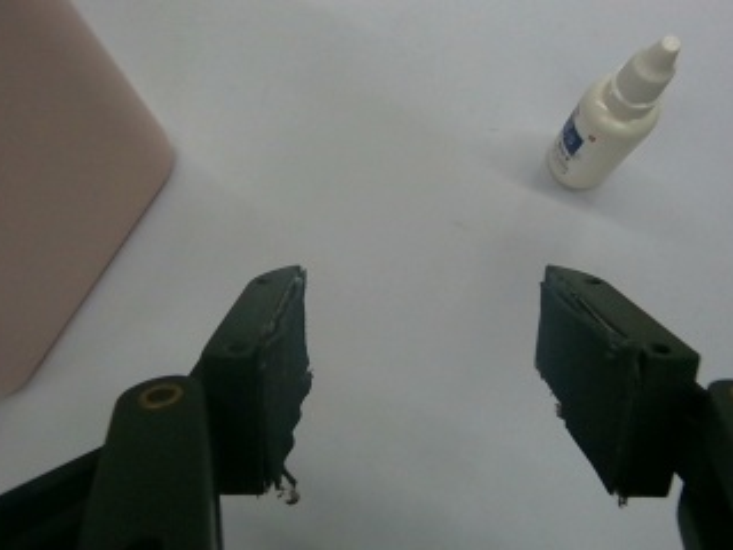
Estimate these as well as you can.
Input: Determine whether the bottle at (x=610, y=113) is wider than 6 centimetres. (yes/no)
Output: No
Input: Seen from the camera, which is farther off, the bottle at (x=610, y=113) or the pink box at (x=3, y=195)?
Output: The bottle
